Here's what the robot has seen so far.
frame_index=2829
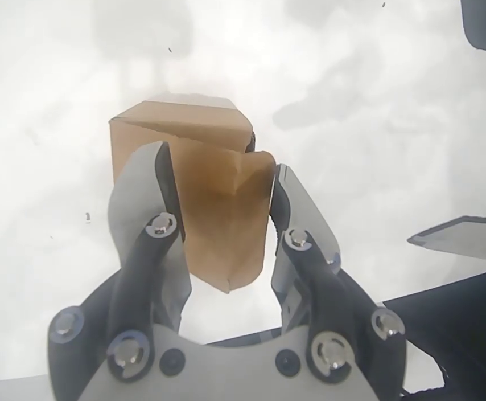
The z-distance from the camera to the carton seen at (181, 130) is 13.1 centimeters.
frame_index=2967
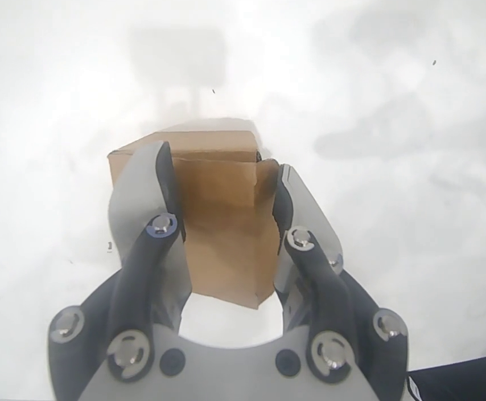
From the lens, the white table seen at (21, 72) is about 18.9 centimeters away.
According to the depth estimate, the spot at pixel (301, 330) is 6.8 centimeters from the camera.
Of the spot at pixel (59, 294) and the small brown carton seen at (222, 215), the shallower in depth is the small brown carton seen at (222, 215).
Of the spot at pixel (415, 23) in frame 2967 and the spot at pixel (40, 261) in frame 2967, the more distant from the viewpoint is the spot at pixel (40, 261) in frame 2967.
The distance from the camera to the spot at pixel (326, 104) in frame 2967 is 21.0 centimeters.
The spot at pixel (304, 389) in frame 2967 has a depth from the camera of 5.9 centimeters.
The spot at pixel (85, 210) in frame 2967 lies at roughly 23.7 centimeters from the camera.
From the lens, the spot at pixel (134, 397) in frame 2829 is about 5.6 centimeters away.
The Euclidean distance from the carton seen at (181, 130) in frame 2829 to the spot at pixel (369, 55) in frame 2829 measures 18.3 centimeters.
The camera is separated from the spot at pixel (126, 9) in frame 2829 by 17.7 centimeters.
